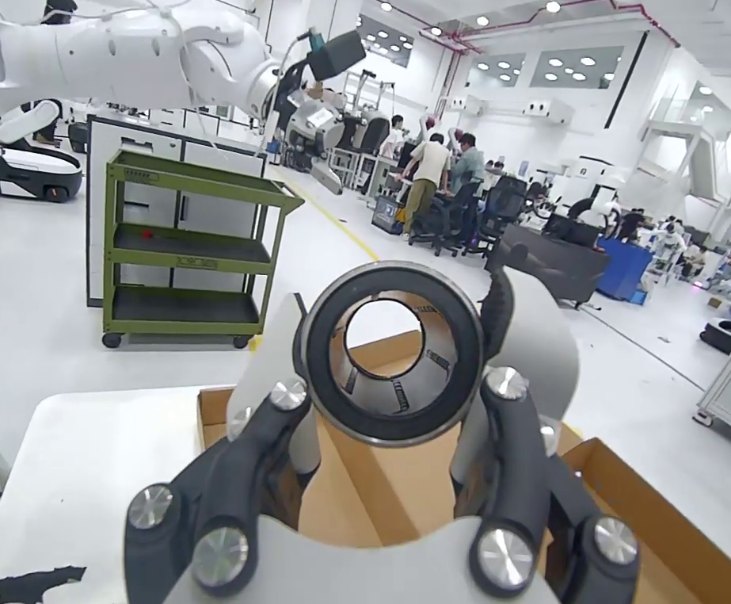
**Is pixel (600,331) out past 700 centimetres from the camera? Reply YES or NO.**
NO

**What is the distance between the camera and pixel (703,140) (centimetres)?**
Around 477.3 centimetres

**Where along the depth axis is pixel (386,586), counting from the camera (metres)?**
Around 0.056 metres

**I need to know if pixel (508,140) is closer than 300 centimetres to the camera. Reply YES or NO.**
NO

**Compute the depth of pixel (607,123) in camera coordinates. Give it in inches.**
Around 197.4 inches

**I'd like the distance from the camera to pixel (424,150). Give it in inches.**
Around 139.9 inches

